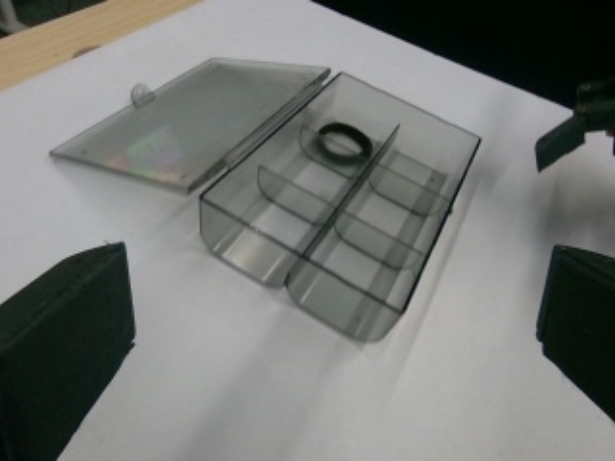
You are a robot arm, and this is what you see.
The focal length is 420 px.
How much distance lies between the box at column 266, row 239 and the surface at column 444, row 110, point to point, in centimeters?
Around 28.1 centimeters.
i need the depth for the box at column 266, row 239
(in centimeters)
Around 21.6 centimeters.
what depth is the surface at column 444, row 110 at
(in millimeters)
Around 414 millimeters.
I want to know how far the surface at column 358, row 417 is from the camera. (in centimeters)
Around 21.4 centimeters.
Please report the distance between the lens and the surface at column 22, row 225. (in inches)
Around 9.5 inches.
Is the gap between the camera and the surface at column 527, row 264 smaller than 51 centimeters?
Yes.
